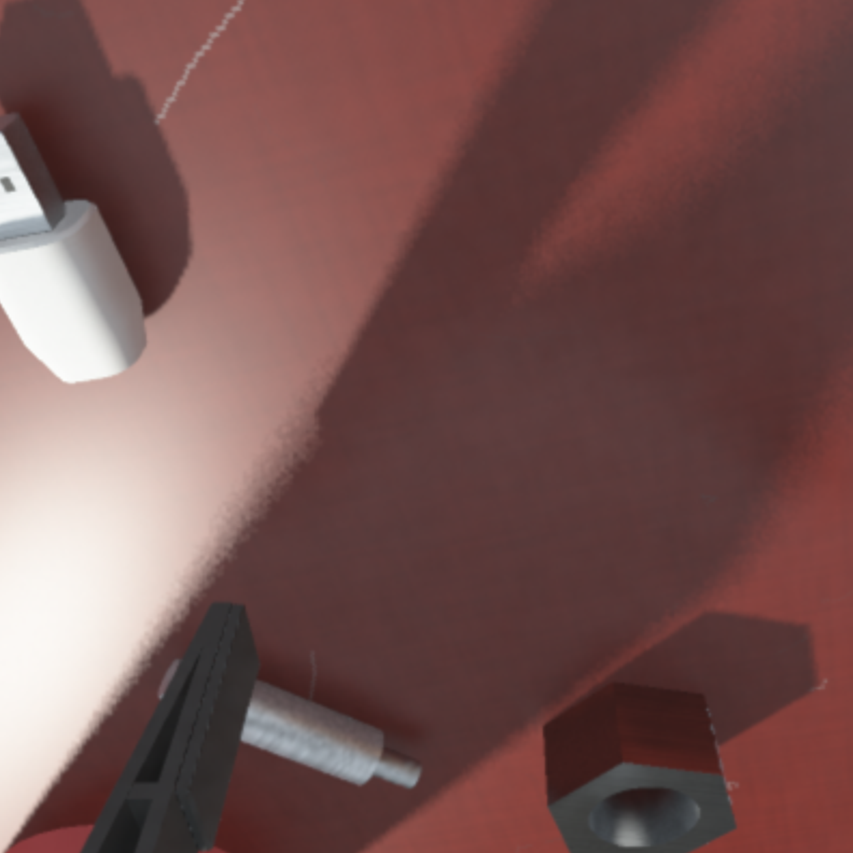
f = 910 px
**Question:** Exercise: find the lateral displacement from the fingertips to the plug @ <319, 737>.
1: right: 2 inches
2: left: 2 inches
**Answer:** 2

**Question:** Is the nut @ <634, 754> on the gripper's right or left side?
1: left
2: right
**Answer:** 2

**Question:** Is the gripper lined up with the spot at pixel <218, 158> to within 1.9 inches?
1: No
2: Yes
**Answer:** 1

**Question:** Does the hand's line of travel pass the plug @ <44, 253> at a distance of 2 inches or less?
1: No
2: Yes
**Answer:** 1

